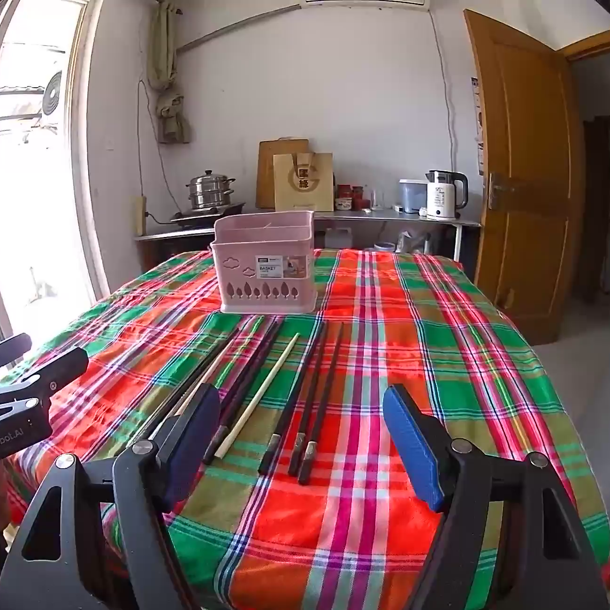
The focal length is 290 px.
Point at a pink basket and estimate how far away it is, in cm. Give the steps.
Location: (263, 255)
Edge pixels: (215, 265), (313, 261)
Size in pixels = √((313 − 215)² + (265 − 261)²) = 98 px
True size ≈ 14.3 cm
Depth = focal length × true size / size in pixels = 290 × 14.3 / 98 = 42.3 cm
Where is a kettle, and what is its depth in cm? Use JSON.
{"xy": [440, 189], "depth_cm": 110.5}
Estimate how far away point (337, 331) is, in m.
0.366
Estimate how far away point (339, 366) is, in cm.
30.2
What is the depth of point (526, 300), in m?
1.274
